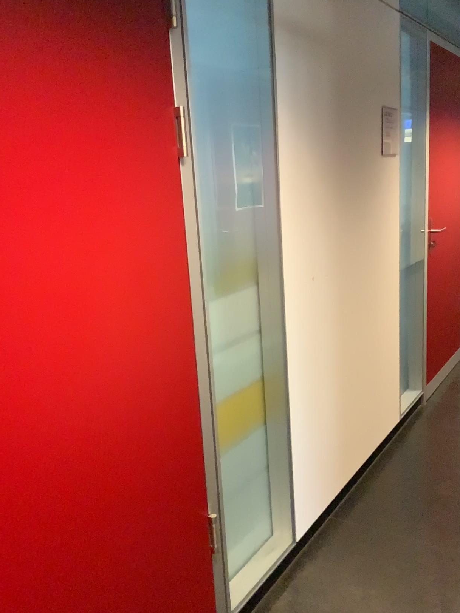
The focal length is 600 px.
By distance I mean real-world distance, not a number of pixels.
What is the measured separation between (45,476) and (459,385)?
333cm

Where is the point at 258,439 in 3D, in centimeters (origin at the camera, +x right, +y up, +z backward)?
(10, -48, -217)

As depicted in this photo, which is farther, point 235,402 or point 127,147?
point 235,402

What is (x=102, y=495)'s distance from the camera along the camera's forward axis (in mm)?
1387

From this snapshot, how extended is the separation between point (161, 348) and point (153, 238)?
28 centimetres

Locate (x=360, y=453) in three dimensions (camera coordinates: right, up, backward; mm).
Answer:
(624, -703, -2862)

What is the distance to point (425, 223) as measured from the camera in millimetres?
3410

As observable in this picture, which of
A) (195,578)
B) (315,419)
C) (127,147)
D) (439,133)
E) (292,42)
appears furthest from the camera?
(439,133)

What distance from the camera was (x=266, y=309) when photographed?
6.95ft

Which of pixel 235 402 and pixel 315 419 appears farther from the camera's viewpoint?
pixel 315 419

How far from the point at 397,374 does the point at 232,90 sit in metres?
1.90

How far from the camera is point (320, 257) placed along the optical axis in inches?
89.2

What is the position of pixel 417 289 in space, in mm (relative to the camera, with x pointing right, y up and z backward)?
(1054, 98, -3369)

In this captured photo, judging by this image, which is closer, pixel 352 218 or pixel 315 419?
pixel 315 419

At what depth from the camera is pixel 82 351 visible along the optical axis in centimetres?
132

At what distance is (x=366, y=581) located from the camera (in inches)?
83.9

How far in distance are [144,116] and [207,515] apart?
1122 millimetres

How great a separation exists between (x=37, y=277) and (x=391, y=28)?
2.30 meters

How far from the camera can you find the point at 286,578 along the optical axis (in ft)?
7.21

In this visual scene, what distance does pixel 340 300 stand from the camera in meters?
2.49

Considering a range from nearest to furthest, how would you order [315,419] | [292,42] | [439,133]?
[292,42], [315,419], [439,133]

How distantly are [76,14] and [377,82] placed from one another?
1.79m

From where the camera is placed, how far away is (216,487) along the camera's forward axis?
5.83 feet
